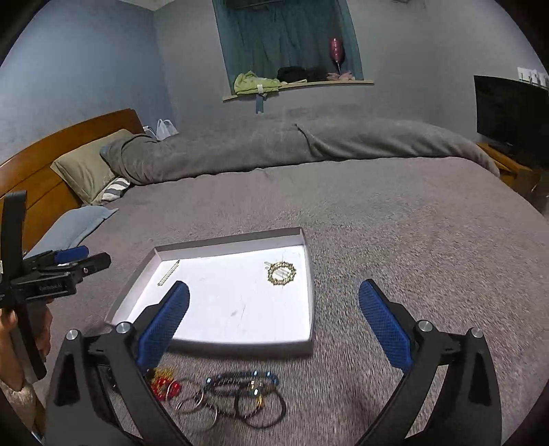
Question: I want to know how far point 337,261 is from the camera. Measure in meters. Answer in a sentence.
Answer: From the lens, point 337,261 is about 0.294 meters away.

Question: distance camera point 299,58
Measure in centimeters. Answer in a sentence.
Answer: The camera sees point 299,58 at a depth of 208.9 centimeters.

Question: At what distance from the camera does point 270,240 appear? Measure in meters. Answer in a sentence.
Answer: The estimated depth of point 270,240 from the camera is 0.345 meters.

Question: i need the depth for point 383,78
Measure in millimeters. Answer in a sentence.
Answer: Seen from the camera, point 383,78 lies at a depth of 1612 millimeters.

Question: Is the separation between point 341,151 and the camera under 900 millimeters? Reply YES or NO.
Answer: YES

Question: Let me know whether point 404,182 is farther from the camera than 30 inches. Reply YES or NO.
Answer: NO

